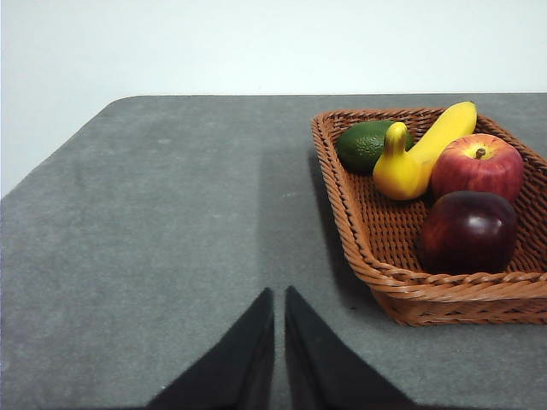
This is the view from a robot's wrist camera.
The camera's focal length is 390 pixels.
Of the apple at column 478, row 166 and the basket at column 359, row 248, the one in front from the camera's view is the basket.
The surface at column 342, row 288 appears at a camera distance of 11.6 inches.
The Euclidean distance from the apple at column 478, row 166 to the basket at column 359, row 248 measures 5.5 inches.
From the surface at column 422, row 20 to the surface at column 342, row 288 it is 21.8 inches.
The image puts the surface at column 88, row 48 at a depth of 26.0 inches.
Of the surface at column 477, row 193 and the surface at column 181, row 209, nearest the camera position is the surface at column 477, row 193.
For the surface at column 367, row 357 versus the surface at column 422, row 20, the deeper object is the surface at column 422, row 20.
The camera sees the surface at column 447, row 348 at a depth of 9.8 inches.
